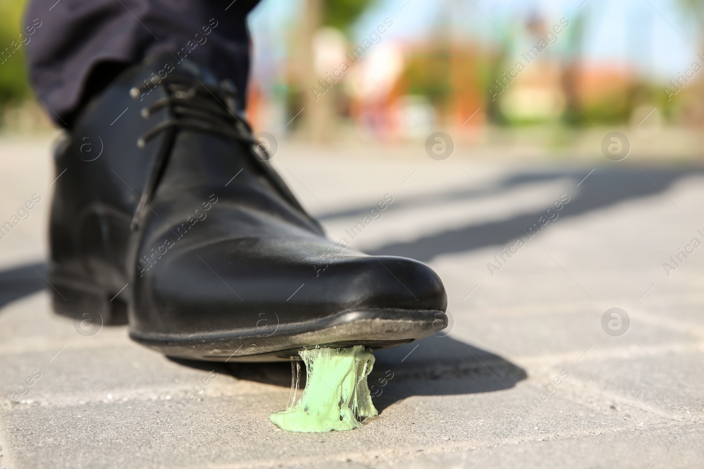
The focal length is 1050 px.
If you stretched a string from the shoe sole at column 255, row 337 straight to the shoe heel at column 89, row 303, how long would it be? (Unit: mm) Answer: 241 millimeters.
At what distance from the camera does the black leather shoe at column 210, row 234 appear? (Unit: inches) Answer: 22.8 inches.
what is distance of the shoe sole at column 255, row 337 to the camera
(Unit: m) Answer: 0.510 meters.
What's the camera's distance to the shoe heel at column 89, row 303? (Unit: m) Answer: 0.711 meters.
